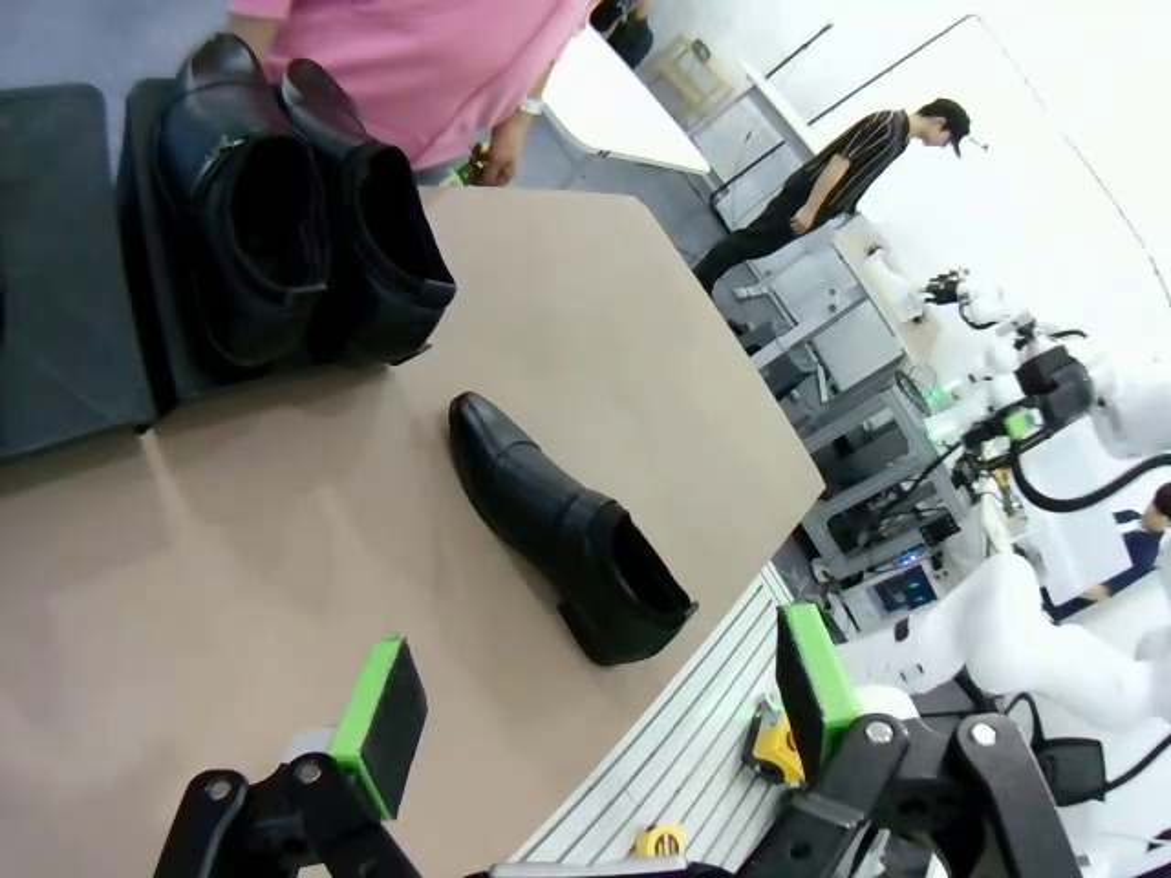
Whats the length of the lone shoe
Give it in inches. 10.6
Distance of the lone shoe from the lens, in inches? 20.2
